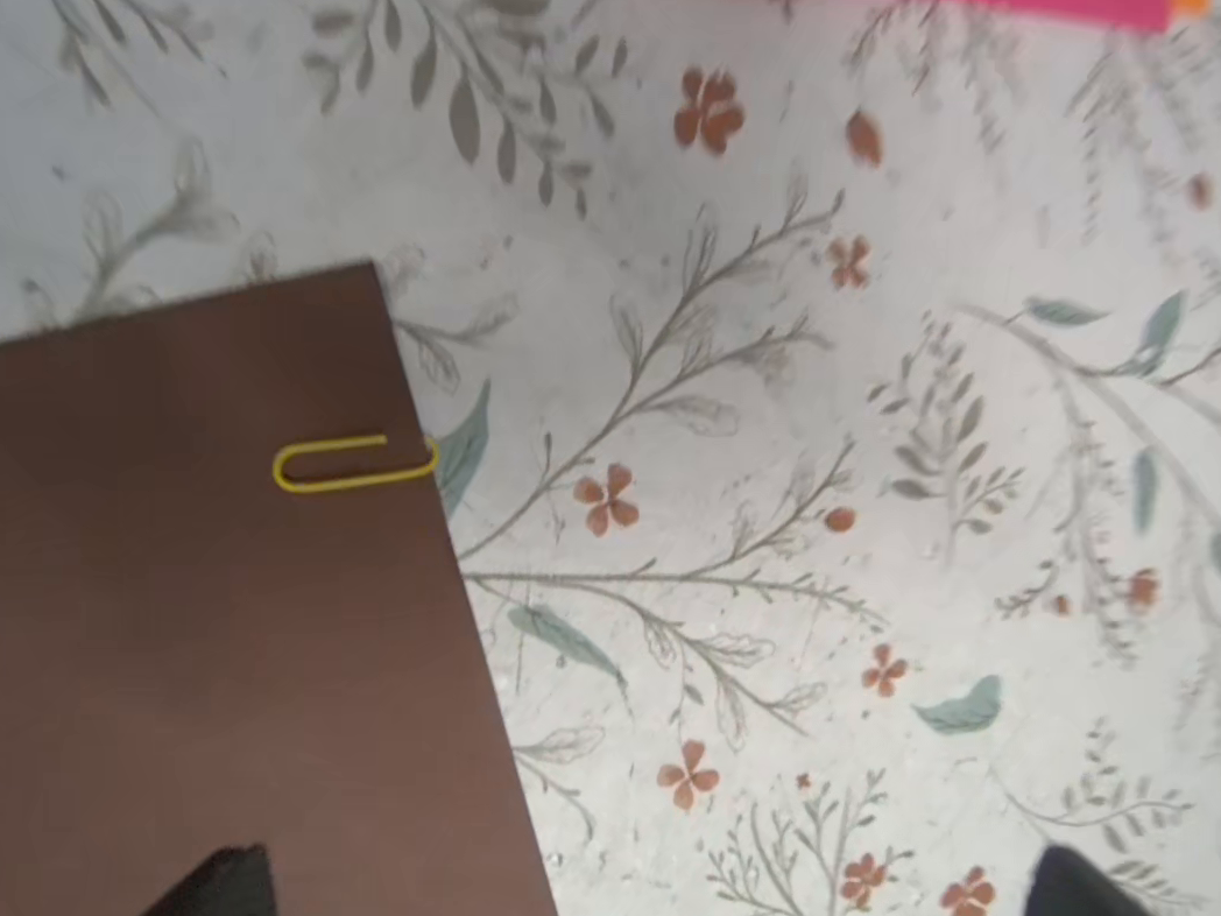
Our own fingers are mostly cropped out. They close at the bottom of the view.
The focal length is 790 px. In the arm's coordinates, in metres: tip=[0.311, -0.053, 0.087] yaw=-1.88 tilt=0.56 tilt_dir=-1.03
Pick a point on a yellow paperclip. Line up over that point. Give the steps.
Yellow paperclip: at (351, 464)
Going straight down, the gripper lands at: (507, 684)
Gap right in the picture ≈ -0.029 m
Gap up in the picture ≈ 0.043 m
Picture right, in the arm's axes = (cos(yaw), sin(yaw)) = (cos(-1.88), sin(-1.88)) = (-0.304, -0.953)
Picture up, in the arm's axes = (-sin(yaw), cos(yaw)) = (0.953, -0.304)
Move = gap right * picture right + gap up * picture up = -0.029 * (-0.304, -0.953) + 0.043 * (0.953, -0.304) = (0.050, 0.015) m
Goal = tip + move = (0.311, -0.053) + (0.050, 0.015) = (0.361, -0.038) m
Distance to move = sqrt(0.050^2 + 0.015^2) = 0.052 m
Already lined up (within 0.02 m)? 0.052 >= 0.02, so no
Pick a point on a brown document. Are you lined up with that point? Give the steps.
Brown document: at (7, 691)
Going straight down, the gripper lands at: (507, 684)
Gap right in the picture ≈ -0.085 m
Gap up in the picture ≈ 0.010 m
Picture right, in the arm's axes = (cos(yaw), sin(yaw)) = (cos(-1.88), sin(-1.88)) = (-0.304, -0.953)
Picture up, in the arm's axes = (-sin(yaw), cos(yaw)) = (0.953, -0.304)
Move = gap right * picture right + gap up * picture up = -0.085 * (-0.304, -0.953) + 0.010 * (0.953, -0.304) = (0.035, 0.078) m
Goal = tip + move = (0.311, -0.053) + (0.035, 0.078) = (0.346, 0.025) m
Distance to move = sqrt(0.035^2 + 0.078^2) = 0.085 m
Lined up (within 0.02 m)? 0.085 >= 0.02, so no
